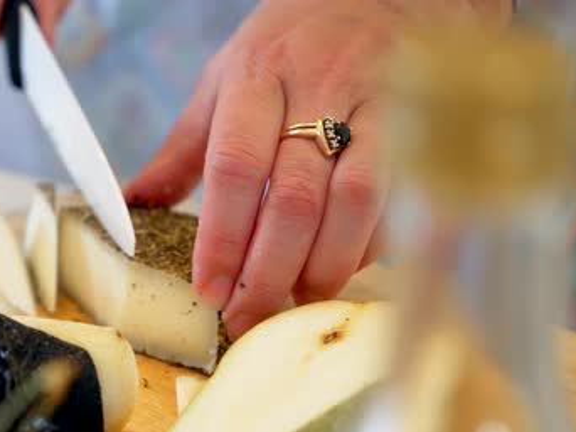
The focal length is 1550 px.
- the gold ring at <322, 134> depth: 0.502 meters
- depth order the bottle cap at <479, 113> vs the cheese slice on board at <142, 284> - farther: The cheese slice on board
- distance from the point at <327, 363> to the cheese slice on board at <142, 284>: 0.107 meters
- distance from the gold ring at <322, 134> to the bottle cap at <479, 113>: 0.238 meters
- line length the point at <293, 405> to the point at <455, 129>: 0.167 meters
- nearer the camera, the point at <293, 405> or the point at <455, 129>: The point at <455, 129>
